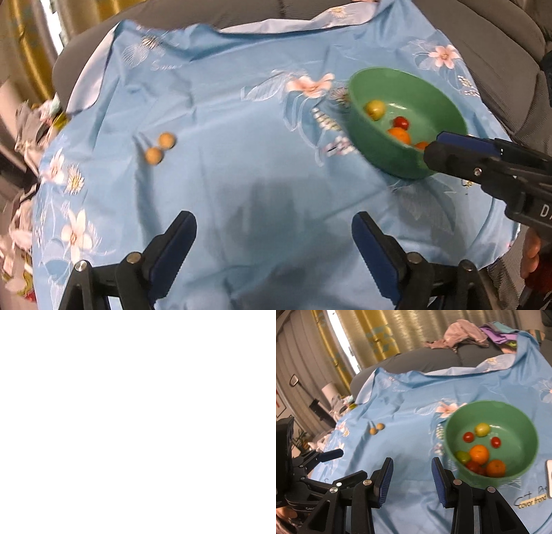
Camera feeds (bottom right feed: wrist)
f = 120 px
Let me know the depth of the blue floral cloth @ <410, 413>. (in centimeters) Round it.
41 centimeters
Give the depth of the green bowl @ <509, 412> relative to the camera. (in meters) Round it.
0.22 meters
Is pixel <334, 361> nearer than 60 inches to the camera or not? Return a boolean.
true
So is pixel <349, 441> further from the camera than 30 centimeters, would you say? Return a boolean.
true
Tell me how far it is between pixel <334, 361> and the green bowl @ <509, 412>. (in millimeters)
1466 millimeters
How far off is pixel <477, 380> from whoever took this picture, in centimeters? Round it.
48 centimeters
